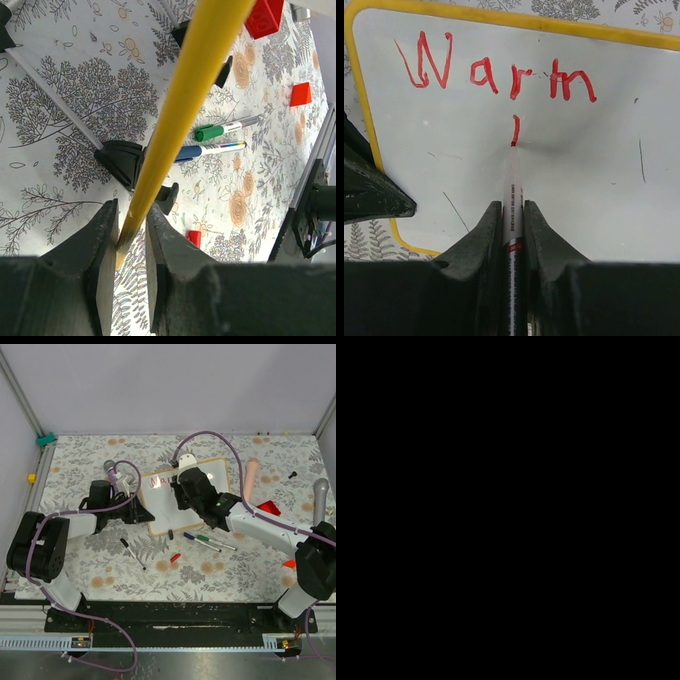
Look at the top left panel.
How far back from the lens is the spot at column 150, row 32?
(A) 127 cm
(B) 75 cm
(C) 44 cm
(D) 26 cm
(D)
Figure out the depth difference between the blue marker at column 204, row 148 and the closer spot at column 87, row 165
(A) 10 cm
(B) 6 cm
(A)
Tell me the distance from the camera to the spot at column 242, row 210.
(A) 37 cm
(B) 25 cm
(A)
